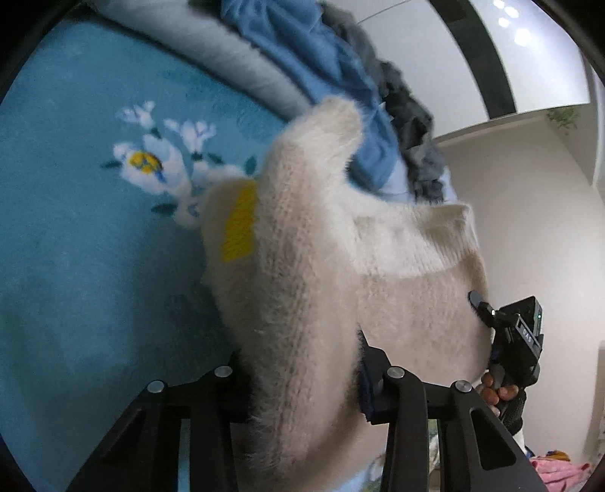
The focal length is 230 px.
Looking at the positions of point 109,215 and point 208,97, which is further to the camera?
point 208,97

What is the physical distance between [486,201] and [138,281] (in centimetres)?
314.3

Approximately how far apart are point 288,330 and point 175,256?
0.105 m

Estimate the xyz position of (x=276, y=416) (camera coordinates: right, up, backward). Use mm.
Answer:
(-10, -49, -63)

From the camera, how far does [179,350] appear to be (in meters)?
0.124

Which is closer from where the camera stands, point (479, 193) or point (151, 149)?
point (151, 149)

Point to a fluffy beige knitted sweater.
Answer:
(303, 288)

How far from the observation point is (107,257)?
99 mm

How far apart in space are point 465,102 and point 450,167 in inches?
65.56

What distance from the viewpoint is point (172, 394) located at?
6.4 centimetres

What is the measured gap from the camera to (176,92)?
139mm

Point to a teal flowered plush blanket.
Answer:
(76, 265)

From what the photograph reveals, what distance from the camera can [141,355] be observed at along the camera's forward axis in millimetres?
105

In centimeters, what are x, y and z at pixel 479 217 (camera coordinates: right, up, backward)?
(204.0, 53.7, -214.1)

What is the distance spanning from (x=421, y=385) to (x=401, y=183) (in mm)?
386

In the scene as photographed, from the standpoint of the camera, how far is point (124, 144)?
109mm

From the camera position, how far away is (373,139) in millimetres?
308

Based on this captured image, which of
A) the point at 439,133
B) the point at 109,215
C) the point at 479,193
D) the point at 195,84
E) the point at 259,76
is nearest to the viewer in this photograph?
the point at 109,215

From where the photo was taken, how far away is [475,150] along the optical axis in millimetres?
2398
